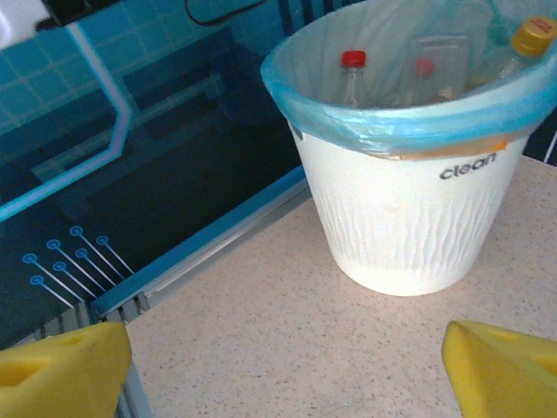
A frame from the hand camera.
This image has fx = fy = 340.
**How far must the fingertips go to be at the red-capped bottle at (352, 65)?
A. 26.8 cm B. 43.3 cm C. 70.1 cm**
B

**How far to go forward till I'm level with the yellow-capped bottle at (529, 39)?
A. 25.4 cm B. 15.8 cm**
A

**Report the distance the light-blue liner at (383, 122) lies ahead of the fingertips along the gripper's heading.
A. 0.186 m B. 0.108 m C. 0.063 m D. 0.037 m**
A

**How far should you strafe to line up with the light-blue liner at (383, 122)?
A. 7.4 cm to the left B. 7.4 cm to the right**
B

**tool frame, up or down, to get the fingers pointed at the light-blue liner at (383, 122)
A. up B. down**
A

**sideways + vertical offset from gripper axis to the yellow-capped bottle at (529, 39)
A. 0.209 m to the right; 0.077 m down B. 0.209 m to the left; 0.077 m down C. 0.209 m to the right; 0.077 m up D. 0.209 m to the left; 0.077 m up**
C

